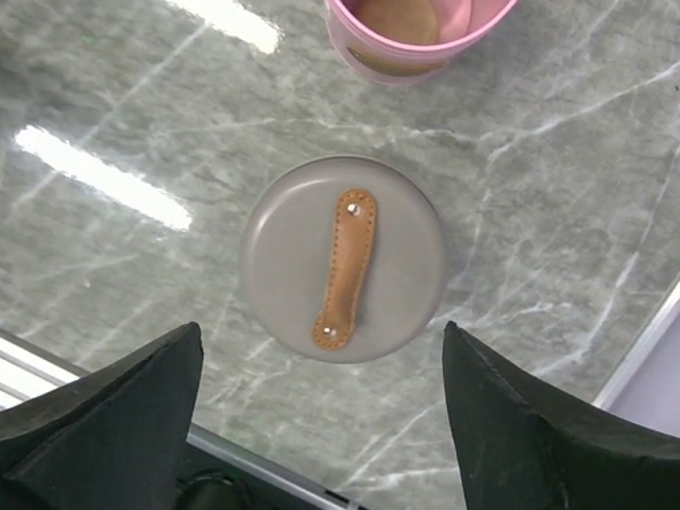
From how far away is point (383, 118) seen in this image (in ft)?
1.325

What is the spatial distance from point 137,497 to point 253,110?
34.3 cm

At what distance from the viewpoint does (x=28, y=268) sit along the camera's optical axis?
43.5 cm

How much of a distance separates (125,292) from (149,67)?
180 millimetres

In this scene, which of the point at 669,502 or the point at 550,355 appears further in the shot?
the point at 550,355

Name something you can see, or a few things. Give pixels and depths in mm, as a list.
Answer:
- pink tub (425, 0): 380 mm

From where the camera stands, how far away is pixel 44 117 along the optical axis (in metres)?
0.409

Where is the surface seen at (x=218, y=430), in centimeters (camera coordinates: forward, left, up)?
(46.1, 10.7, -15.6)

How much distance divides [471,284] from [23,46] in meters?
0.393

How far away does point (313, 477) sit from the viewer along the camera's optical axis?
468 millimetres

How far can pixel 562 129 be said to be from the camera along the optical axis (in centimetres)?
40.2

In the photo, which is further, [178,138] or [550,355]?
[550,355]

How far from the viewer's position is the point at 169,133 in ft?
1.344

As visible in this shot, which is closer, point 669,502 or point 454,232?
point 669,502

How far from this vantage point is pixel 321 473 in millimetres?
467

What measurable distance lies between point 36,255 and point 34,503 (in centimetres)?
42.1

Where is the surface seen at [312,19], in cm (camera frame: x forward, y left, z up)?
(39.1, 2.0, 17.3)

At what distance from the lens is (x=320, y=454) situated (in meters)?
0.464
